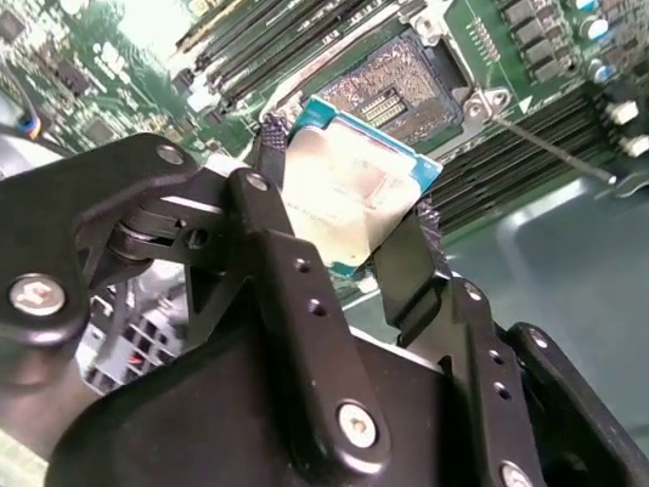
[request] how far is it pixel (622, 309) to pixel (357, 412)
Answer in m.
[reply] 0.175 meters
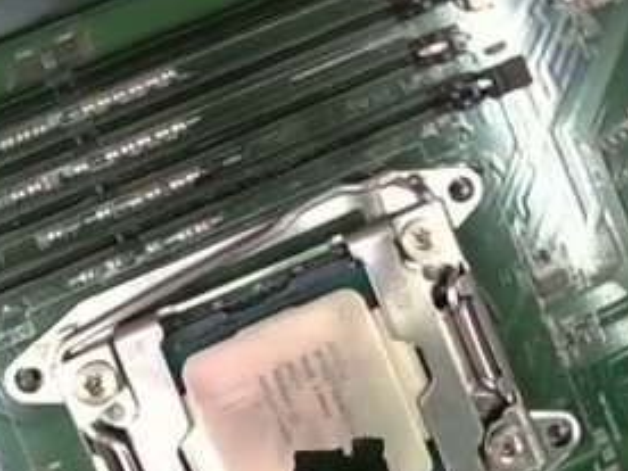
[request] how far is it pixel (94, 39) to pixel (121, 158)
Answer in m.
[reply] 0.024 meters
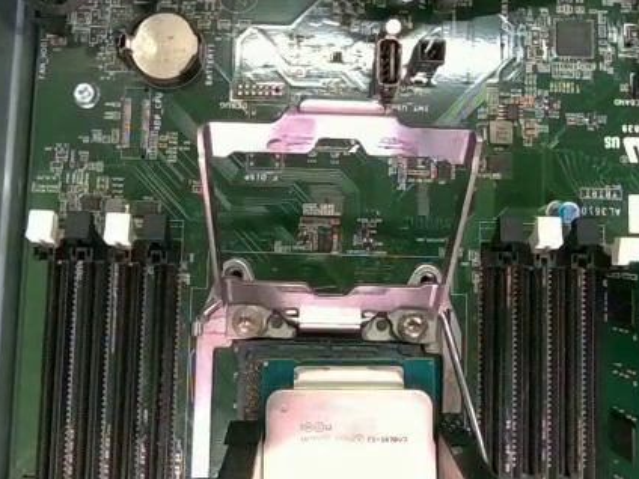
[request] how far is it pixel (314, 41) to pixel (535, 351)
Answer in m.
[reply] 0.111 meters
